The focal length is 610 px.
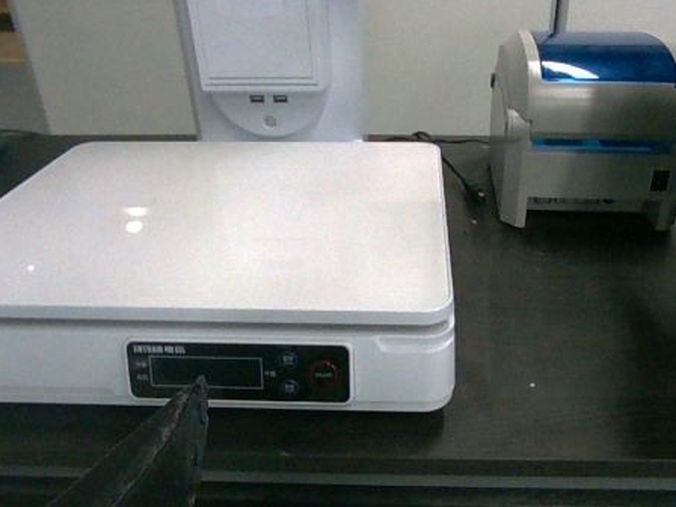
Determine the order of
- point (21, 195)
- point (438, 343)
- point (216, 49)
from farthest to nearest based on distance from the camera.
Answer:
1. point (216, 49)
2. point (21, 195)
3. point (438, 343)

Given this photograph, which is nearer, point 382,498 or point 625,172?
point 382,498

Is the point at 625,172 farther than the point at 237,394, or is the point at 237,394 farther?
the point at 625,172

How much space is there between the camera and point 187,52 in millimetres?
649

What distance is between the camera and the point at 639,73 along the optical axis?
0.523 metres

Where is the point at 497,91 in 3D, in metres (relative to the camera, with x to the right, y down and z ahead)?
(0.176, -0.179, 0.661)

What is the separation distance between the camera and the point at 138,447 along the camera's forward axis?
0.085m

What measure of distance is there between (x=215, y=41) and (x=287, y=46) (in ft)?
0.228

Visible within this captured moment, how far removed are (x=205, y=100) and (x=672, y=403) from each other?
527 millimetres

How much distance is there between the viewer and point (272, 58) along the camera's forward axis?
0.598 meters

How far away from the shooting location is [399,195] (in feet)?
1.579

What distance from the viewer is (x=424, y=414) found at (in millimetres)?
394

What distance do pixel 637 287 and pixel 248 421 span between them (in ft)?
1.123

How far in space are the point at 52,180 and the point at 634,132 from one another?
20.24 inches

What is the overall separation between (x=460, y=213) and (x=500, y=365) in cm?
24.6

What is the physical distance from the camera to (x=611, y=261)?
1.782 ft

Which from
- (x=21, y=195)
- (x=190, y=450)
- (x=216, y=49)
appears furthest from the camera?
(x=216, y=49)

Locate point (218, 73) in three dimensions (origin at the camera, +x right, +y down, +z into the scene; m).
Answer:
(-0.116, -0.177, 0.612)

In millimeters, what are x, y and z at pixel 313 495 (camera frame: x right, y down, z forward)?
(-15, 154, 386)

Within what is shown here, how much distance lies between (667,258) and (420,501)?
337 mm

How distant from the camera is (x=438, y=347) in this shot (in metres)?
0.356

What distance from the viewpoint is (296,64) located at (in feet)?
1.962
